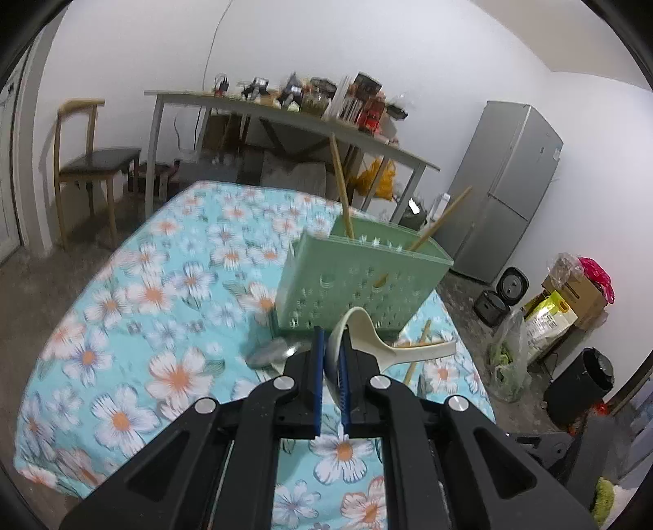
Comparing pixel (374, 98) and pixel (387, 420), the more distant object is pixel (374, 98).
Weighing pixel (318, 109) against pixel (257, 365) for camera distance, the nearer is pixel (257, 365).
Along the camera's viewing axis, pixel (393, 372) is 11.3 inches out.
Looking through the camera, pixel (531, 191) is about 58.6 inches away.
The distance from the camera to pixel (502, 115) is 54.5 inches.
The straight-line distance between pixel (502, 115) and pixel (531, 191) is 27.1 inches.
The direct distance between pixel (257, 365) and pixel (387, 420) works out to 7.8 inches.
